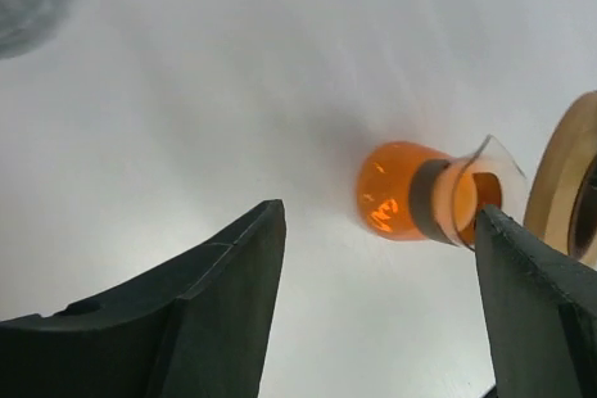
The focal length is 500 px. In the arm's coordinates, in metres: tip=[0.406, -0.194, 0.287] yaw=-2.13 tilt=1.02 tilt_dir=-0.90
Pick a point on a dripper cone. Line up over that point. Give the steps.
Dripper cone: at (551, 181)
Going straight down, the gripper lands at: (213, 196)
Error right in the picture ≈ 0.102 m
Error up in the picture ≈ 0.011 m
Picture right, in the arm's axes = (cos(yaw), sin(yaw)) = (cos(-2.13), sin(-2.13)) = (-0.531, -0.848)
Picture up, in the arm's axes = (-sin(yaw), cos(yaw)) = (0.848, -0.531)
Move = error right · picture right + error up · picture up = 0.102 · (-0.531, -0.848) + 0.011 · (0.848, -0.531) = (-0.045, -0.092) m
Goal = tip + move = (0.406, -0.194) + (-0.045, -0.092) = (0.361, -0.286) m
Length of the move = √((-0.045)² + (-0.092)²) = 0.102 m
Already lined up (within 0.02 m)? 0.102 ≥ 0.02, so no
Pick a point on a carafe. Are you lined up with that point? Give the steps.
Carafe: at (406, 191)
Going straight down, the gripper lands at: (213, 196)
Error right in the picture ≈ 0.134 m
Error up in the picture ≈ 0.003 m
Picture right, in the arm's axes = (cos(yaw), sin(yaw)) = (cos(-2.13), sin(-2.13)) = (-0.531, -0.848)
Picture up, in the arm's axes = (-sin(yaw), cos(yaw)) = (0.848, -0.531)
Move = error right · picture right + error up · picture up = 0.134 · (-0.531, -0.848) + 0.003 · (0.848, -0.531) = (-0.069, -0.115) m
Goal = tip + move = (0.406, -0.194) + (-0.069, -0.115) = (0.337, -0.309) m
Length of the move = √((-0.069)² + (-0.115)²) = 0.134 m
Lined up (within 0.02 m)? 0.134 ≥ 0.02, so no
